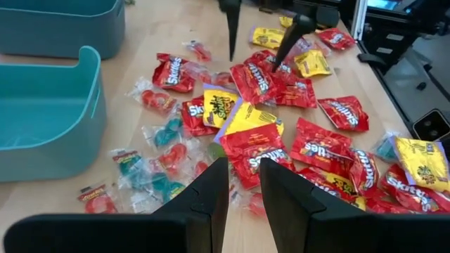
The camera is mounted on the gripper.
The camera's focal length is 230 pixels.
Shifting my gaze from the yellow packet near <221, 97> to the red packet near <342, 108> in this shot, do my eyes move right or left?

Right

Would pulling the red packet near <342, 108> toward the yellow packet near <221, 97> mean dragging it to the right in the image?

No

